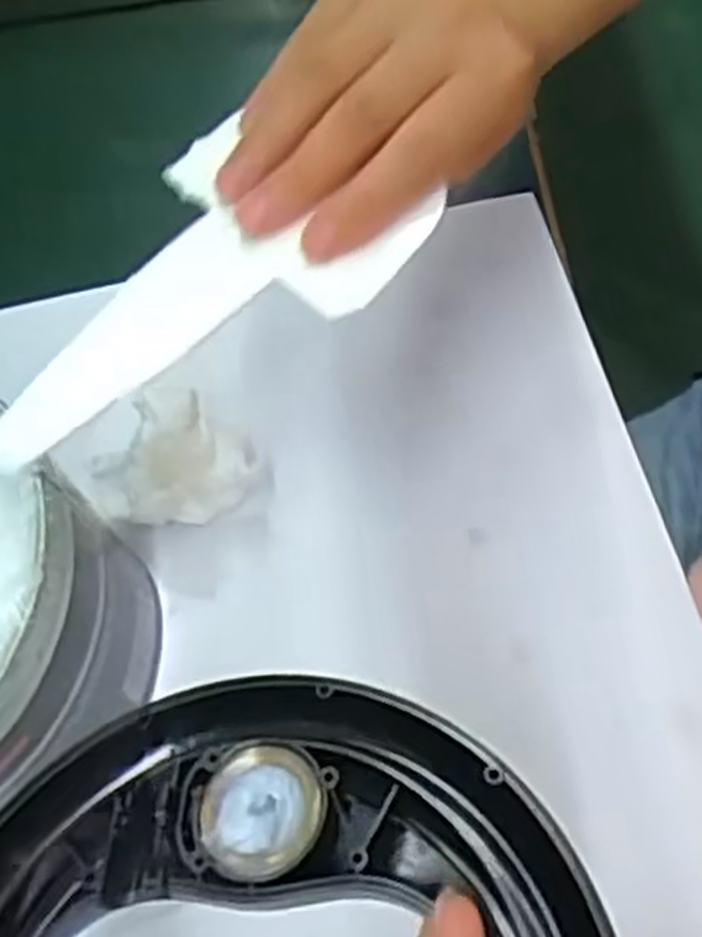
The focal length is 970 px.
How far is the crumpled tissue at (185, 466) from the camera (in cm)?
34.8
